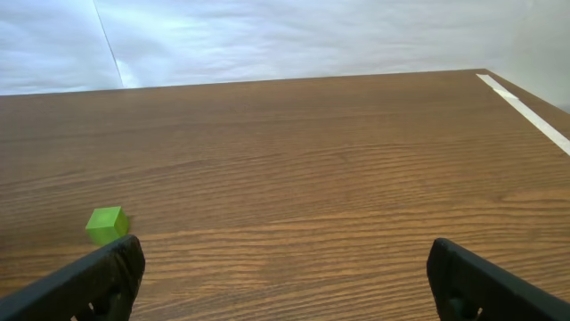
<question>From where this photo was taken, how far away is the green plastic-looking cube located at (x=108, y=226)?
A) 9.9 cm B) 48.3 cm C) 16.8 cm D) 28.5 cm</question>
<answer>D</answer>
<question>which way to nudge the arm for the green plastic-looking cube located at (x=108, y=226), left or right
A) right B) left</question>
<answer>B</answer>
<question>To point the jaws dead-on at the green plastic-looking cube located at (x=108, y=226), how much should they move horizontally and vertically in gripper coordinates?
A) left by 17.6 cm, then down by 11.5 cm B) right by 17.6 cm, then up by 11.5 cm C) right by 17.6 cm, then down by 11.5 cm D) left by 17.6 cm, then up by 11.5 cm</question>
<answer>A</answer>
